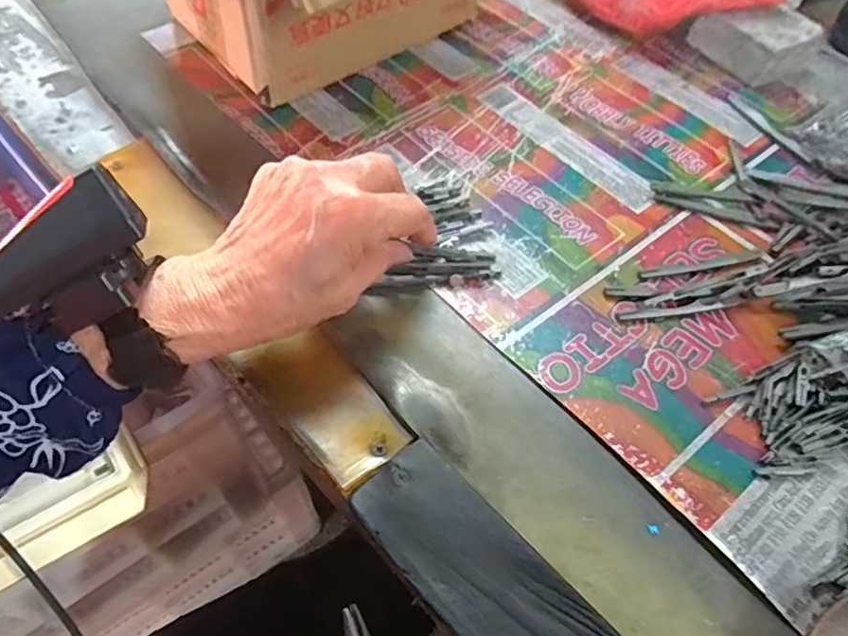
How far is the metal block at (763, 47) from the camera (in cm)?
44.3
